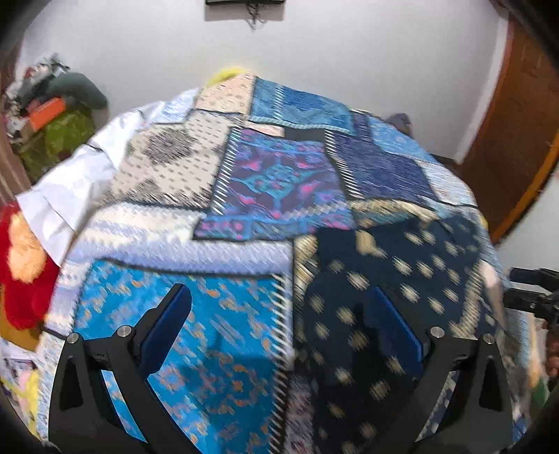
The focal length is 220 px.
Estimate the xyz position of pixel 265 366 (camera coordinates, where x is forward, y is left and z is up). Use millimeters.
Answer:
(196, 16, -154)

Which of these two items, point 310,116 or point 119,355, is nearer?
point 119,355

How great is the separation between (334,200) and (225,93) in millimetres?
383

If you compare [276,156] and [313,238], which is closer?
[313,238]

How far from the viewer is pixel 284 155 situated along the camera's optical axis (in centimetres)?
41.5

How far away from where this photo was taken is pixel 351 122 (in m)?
0.477

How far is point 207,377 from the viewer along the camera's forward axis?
0.184 metres

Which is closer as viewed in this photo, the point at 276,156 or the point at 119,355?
the point at 119,355

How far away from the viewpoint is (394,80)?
1067mm

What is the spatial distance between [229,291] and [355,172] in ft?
0.863

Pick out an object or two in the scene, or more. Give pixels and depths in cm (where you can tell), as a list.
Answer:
- patchwork cloth (279, 182): 34.5 cm
- plain white wall (349, 52): 93.2 cm
- brown wooden door (506, 139)

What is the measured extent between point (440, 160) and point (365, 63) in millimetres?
1313

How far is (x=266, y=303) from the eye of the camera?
22.1cm

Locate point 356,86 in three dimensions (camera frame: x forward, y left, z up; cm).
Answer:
(111.9, -50.0, 89.6)

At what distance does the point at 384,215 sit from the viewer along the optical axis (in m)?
0.250

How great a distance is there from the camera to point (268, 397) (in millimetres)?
176

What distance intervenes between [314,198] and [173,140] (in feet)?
0.955

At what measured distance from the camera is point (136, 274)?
220 millimetres
